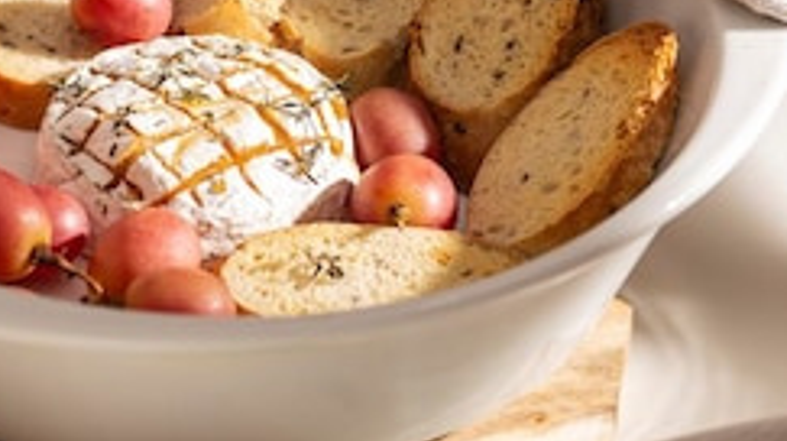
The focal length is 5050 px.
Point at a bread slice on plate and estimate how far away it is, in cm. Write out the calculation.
Position in the image: (354, 267)
Endpoints: (221, 274), (516, 254)
Span in pixels = √((516 − 221)² + (274 − 254)²) = 296 px
Actual span ≈ 8.6 cm
Depth = focal length × actual span / span in pixels = 5050 × 8.6 / 296 = 146.7 cm
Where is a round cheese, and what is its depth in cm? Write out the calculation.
Position in the image: (199, 134)
Endpoints: (43, 124), (354, 147)
Span in pixels = √((354 − 43)² + (147 − 124)²) = 312 px
Actual span ≈ 9.4 cm
Depth = focal length × actual span / span in pixels = 5050 × 9.4 / 312 = 152.1 cm
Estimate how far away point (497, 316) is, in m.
1.395
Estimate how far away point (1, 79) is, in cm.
161.2
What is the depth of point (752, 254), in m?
1.601
